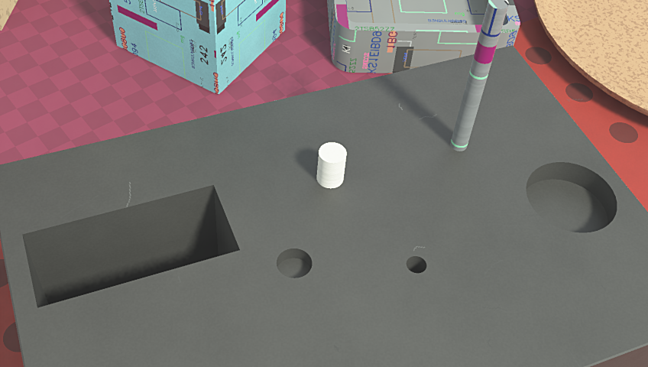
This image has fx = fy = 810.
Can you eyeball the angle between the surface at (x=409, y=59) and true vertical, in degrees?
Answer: About 0 deg.
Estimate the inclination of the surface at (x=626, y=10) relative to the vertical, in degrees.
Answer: About 90 deg.
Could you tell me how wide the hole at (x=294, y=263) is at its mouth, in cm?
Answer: About 1.2 cm.
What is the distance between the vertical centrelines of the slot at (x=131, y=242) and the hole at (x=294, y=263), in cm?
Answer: About 5.4 cm.
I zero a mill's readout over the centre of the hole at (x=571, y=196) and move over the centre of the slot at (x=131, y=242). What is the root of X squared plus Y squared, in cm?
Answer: About 15.4 cm.
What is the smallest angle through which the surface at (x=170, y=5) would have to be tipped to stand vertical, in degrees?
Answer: About 0 deg.
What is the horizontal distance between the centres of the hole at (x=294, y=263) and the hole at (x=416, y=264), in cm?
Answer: About 4.0 cm.
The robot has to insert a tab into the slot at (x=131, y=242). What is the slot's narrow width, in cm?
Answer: About 2.9 cm.
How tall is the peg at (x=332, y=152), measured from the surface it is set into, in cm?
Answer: About 1.3 cm.
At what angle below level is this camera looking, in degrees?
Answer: About 50 deg.
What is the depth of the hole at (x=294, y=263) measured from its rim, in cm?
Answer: About 0.6 cm.
